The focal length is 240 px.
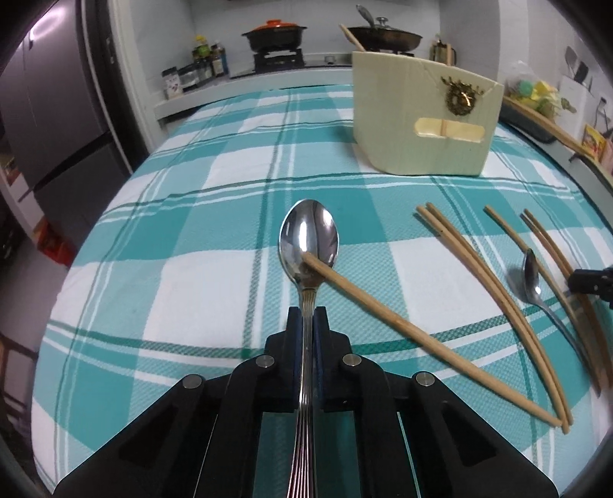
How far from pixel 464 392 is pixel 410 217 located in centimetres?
13.9

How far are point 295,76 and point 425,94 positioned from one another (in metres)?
0.52

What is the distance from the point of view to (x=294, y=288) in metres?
0.15

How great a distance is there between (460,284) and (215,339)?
161mm

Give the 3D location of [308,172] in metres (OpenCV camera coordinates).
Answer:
(0.005, -0.084, 0.234)

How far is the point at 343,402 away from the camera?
0.06m

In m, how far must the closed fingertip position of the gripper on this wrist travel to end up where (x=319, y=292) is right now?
0.02

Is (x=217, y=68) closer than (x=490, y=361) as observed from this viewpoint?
No

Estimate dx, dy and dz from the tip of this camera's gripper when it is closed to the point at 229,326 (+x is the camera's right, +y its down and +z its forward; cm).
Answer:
(-4.5, 0.9, 0.2)

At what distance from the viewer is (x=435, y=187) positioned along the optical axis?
0.669 ft

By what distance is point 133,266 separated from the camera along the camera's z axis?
0.17 metres

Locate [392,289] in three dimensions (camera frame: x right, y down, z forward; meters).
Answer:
(0.055, 0.023, 0.139)

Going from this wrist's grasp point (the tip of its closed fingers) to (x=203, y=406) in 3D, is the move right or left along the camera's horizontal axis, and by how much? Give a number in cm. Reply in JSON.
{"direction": "left", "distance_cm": 3.0}

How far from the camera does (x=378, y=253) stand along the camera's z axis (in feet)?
0.52

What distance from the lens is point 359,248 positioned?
163 millimetres

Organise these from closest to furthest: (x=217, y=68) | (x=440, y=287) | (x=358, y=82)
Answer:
(x=440, y=287) < (x=358, y=82) < (x=217, y=68)

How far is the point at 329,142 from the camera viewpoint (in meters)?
0.28

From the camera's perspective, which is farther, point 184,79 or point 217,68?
point 217,68

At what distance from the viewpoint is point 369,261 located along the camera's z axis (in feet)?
0.51

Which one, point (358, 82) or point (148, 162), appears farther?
point (148, 162)

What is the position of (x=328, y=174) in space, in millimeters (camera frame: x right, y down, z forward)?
(24, -80, 228)

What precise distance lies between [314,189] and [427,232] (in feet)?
0.35

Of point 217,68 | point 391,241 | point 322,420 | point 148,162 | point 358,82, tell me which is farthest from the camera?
point 217,68

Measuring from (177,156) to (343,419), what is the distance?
389 mm

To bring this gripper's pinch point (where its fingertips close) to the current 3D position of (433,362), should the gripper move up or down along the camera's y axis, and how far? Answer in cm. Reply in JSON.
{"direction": "down", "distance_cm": 2.5}

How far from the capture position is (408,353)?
11.2 centimetres
